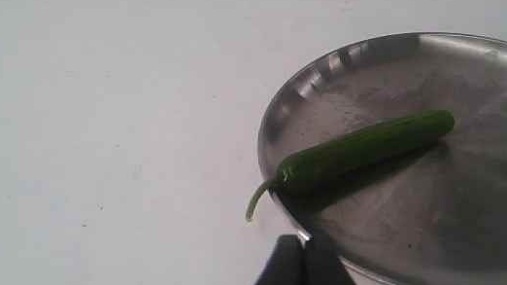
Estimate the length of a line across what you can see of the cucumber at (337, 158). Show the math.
Real size ≈ 14.5 cm
Opposite edges: (254, 194), (447, 111)
Size in the image = √((447 − 254)² + (194 − 111)²) = 210 px
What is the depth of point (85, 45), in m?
0.494
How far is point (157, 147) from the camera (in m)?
0.359
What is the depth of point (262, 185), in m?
0.297
